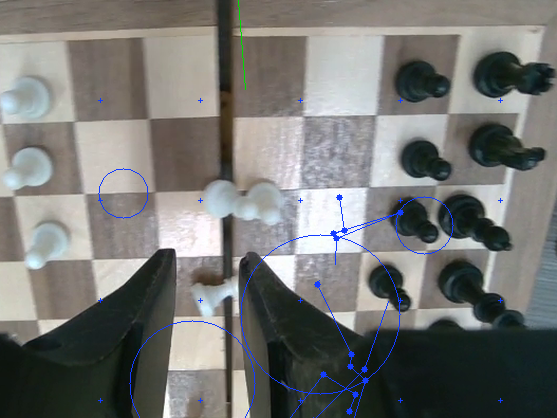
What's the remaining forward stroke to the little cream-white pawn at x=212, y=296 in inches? ~0.5 in
